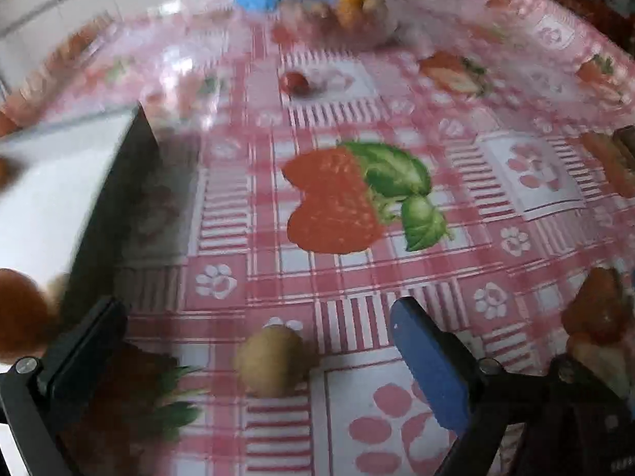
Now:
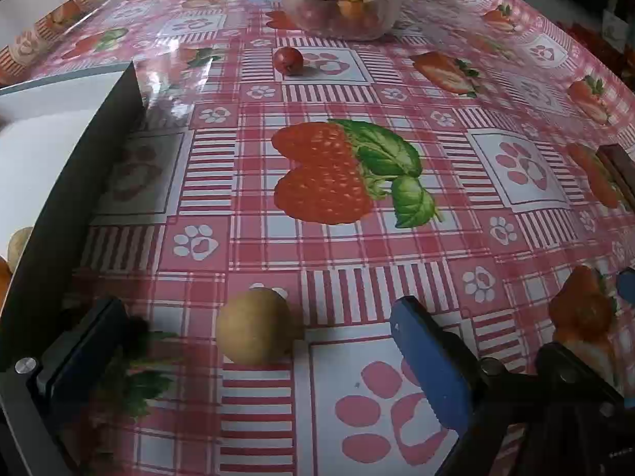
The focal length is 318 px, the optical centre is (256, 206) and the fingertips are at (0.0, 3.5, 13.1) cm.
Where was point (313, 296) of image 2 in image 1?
[327, 326]
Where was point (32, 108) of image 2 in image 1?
[49, 152]
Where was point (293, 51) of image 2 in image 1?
[296, 73]
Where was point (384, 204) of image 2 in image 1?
[394, 228]
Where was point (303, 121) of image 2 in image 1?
[312, 147]
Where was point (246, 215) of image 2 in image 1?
[262, 251]
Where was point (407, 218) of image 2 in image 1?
[417, 240]
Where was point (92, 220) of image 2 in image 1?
[119, 265]
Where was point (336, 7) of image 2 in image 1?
[335, 20]
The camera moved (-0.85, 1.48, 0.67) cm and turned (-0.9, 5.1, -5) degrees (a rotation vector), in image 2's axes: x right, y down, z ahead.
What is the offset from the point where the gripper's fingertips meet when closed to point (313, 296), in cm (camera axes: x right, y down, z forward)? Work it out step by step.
In image 1: (327, 326)
Lens distortion: too large to triangulate
Depth by eye ≈ 12.0 cm
Right of the camera = (x − centre x) × depth / focal length = (313 − 256) × 12.0 / 318 = 2.2 cm
Down from the camera = (y − centre y) × depth / focal length = (296 − 206) × 12.0 / 318 = 3.4 cm
Offset = (right, down, depth) − fingertips = (2.2, 3.4, 12.0) − (0.0, 3.5, 13.1) = (2.2, -0.1, -1.1) cm
Would the fingertips close on that exact spot? maybe
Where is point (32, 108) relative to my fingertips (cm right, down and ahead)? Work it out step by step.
In image 1: (49, 152)
Lens distortion: too large to triangulate
Depth by eye ≈ 20.9 cm
Right of the camera ≈ -18.8 cm
Down from the camera ≈ -8.2 cm
Offset = (right, down, depth) − fingertips = (-18.8, -8.2, 20.9) − (0.0, 3.5, 13.1) = (-18.8, -11.7, 7.8) cm
Would the fingertips close on that exact spot? no
